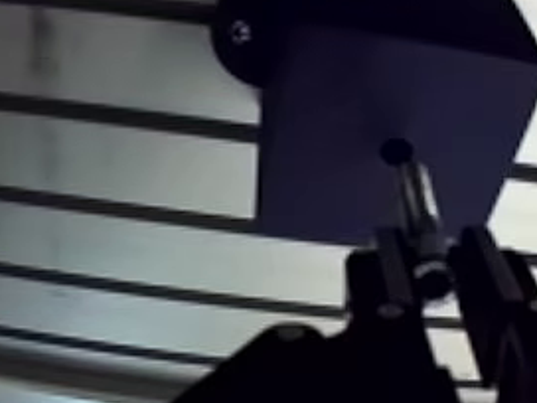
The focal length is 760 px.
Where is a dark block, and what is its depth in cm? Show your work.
Position in the image: (411, 64)
Endpoints: (269, 81), (526, 126)
Size in the image = √((526 - 269)² + (126 - 81)²) = 261 px
True size ≈ 7.6 cm
Distance = focal length × true size / size in the image = 760 × 7.6 / 261 = 22.1 cm
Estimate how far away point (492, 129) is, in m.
0.22
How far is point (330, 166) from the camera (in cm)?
22.5
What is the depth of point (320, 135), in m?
0.22
